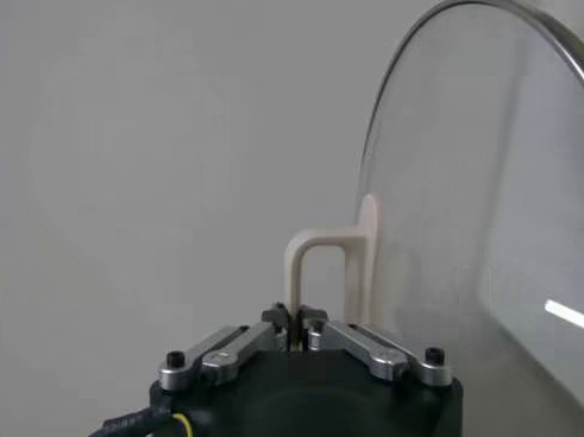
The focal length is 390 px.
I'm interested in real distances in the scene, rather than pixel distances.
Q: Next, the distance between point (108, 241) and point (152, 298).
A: 104 millimeters
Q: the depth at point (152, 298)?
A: 563 millimeters
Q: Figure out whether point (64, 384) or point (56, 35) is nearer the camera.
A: point (56, 35)
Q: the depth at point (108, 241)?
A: 540 millimeters
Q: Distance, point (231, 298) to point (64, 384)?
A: 305 millimeters
